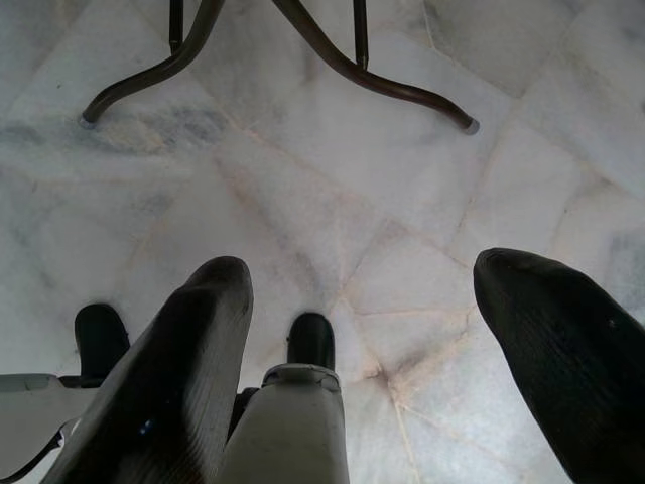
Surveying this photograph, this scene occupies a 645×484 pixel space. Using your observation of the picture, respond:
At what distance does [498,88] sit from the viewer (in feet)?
2.249

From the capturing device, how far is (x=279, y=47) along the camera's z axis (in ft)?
2.215

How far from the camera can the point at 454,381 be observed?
0.623 metres

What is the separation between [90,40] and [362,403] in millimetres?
738

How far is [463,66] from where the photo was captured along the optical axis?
68.7 cm

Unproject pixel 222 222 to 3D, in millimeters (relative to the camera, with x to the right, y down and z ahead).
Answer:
(-162, -26, 642)

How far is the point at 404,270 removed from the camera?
2.106ft

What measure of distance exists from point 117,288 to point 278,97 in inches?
15.64

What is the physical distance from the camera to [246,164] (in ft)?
2.141

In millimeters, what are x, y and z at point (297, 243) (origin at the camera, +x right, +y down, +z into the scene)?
(-43, 8, 641)

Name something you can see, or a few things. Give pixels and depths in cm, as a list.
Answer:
- pale tiled floor (334,172): 65.6 cm

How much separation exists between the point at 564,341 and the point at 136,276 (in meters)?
0.655

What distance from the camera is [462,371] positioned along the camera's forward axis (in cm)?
62.5

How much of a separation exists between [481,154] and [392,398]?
41.7 centimetres

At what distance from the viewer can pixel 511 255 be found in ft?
0.296

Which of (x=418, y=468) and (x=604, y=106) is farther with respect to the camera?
(x=604, y=106)
